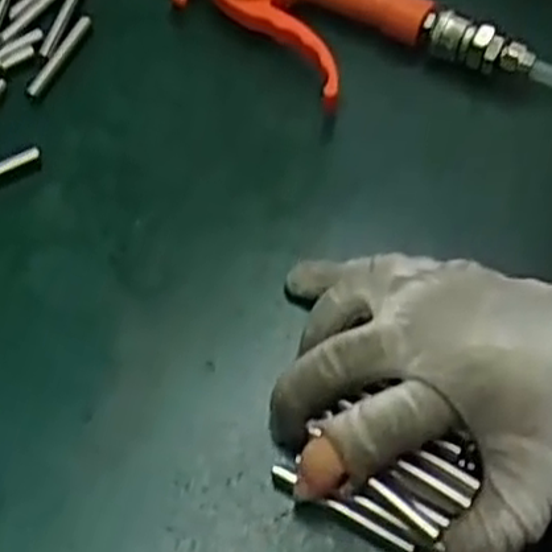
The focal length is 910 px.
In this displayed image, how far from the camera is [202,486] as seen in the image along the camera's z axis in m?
0.339

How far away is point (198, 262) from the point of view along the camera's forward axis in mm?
403

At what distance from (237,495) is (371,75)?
0.220 metres

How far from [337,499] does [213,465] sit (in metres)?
0.050

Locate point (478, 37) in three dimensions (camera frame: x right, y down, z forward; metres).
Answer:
(0.097, -0.114, 0.451)

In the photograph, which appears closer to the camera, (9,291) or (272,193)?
(9,291)

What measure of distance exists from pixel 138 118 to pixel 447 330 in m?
0.211

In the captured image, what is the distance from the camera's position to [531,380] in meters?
0.309

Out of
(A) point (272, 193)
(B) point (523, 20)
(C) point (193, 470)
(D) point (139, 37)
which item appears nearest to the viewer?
(C) point (193, 470)

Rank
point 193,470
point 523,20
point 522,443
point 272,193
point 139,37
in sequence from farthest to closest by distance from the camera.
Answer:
point 523,20 → point 139,37 → point 272,193 → point 193,470 → point 522,443

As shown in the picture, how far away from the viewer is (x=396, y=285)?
34.0 cm

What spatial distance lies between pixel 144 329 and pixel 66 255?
52 mm

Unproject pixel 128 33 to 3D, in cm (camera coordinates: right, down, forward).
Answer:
(-7.8, -12.8, 48.2)

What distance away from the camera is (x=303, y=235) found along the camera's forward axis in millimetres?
424

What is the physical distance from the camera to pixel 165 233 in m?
0.411

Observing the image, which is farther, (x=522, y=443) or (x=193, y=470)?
(x=193, y=470)

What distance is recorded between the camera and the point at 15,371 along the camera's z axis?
36.6 cm

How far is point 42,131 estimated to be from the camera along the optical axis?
450 millimetres

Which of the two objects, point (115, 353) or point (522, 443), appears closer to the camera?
point (522, 443)

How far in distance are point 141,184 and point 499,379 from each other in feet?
0.663

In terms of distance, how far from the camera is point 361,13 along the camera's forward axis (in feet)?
1.564

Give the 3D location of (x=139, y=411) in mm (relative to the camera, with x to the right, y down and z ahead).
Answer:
(-54, 54, 355)

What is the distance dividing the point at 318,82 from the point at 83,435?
0.208 m
